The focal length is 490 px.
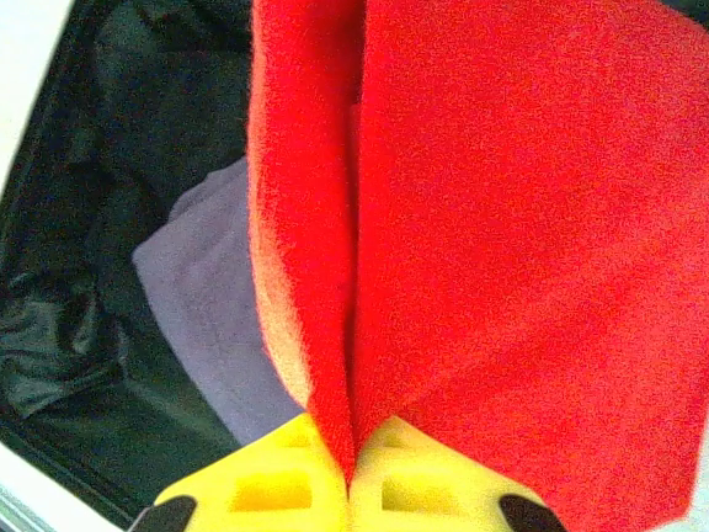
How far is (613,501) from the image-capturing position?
251 mm

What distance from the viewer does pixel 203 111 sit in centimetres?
32.4

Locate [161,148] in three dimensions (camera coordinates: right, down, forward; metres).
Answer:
(-0.136, -0.083, 0.334)

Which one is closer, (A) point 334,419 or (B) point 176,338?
(A) point 334,419

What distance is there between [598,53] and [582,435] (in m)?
0.173

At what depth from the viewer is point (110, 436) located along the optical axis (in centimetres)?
33.3

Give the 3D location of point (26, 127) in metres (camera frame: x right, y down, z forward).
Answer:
(-0.218, -0.092, 0.310)

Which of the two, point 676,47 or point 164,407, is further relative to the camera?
point 164,407

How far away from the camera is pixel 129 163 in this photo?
33.7 cm

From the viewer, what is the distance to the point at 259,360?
0.304 metres

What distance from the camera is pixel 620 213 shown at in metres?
0.218

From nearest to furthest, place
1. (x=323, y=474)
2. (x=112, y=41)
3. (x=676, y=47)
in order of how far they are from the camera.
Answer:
(x=323, y=474) < (x=676, y=47) < (x=112, y=41)

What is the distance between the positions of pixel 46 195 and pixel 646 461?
40.3 cm

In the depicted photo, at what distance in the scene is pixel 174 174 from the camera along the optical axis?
34.2 cm

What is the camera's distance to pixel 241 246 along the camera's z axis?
301 millimetres

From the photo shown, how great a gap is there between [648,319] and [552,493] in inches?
3.80

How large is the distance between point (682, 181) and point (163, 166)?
311 millimetres

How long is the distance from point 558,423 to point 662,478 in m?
0.084

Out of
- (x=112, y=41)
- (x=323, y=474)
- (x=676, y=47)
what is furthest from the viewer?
(x=112, y=41)

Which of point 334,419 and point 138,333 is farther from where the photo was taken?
point 138,333

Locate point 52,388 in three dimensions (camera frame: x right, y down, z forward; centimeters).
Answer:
(-21.7, 8.8, 33.9)

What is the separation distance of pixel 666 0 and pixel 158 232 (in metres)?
0.312

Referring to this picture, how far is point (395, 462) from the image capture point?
0.072m
